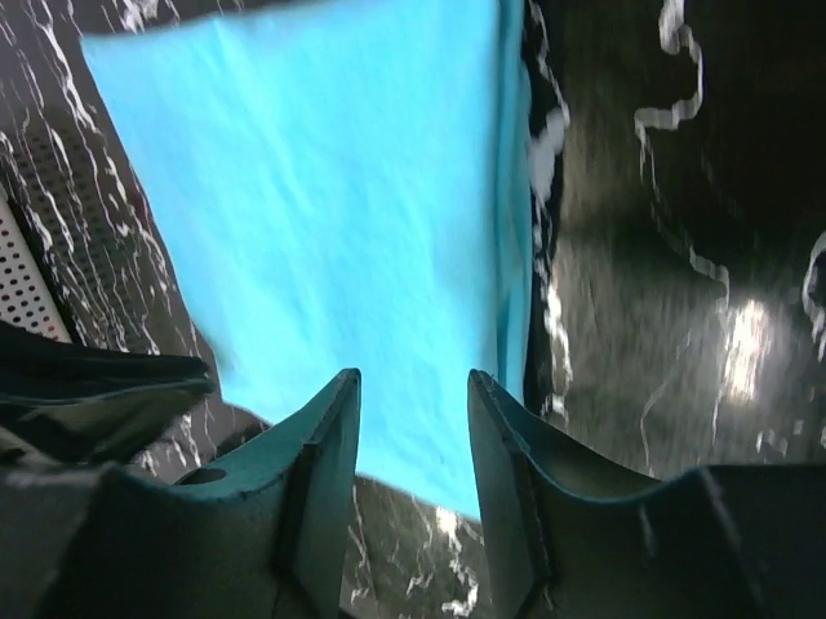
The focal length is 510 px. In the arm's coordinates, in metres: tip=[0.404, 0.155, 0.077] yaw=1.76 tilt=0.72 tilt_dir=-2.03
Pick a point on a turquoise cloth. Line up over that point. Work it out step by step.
Turquoise cloth: pixel (328, 151)
Where the gripper would land: (482, 324)
Error right in the picture ≈ -0.072 m
Error up in the picture ≈ 0.054 m
Picture right, in the arm's axes = (cos(yaw), sin(yaw)) = (cos(1.76), sin(1.76)) = (-0.188, 0.982)
Picture up, in the arm's axes = (-sin(yaw), cos(yaw)) = (-0.982, -0.188)
Move = error right × picture right + error up × picture up = -0.072 × (-0.188, 0.982) + 0.054 × (-0.982, -0.188) = (-0.039, -0.081) m
New position = tip + move = (0.404, 0.155) + (-0.039, -0.081) = (0.365, 0.074) m
Length of the move = √((-0.039)² + (-0.081)²) = 0.090 m
Lined up before moving (within 0.02 m)? 0.090 ≥ 0.02, so no
